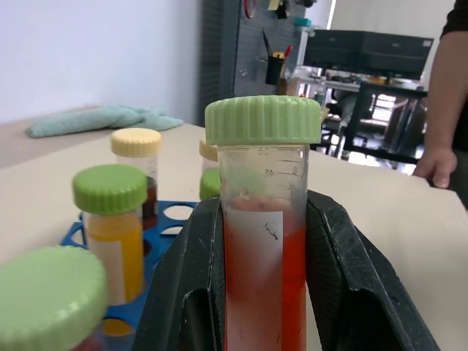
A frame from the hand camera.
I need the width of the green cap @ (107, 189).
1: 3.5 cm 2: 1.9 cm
1
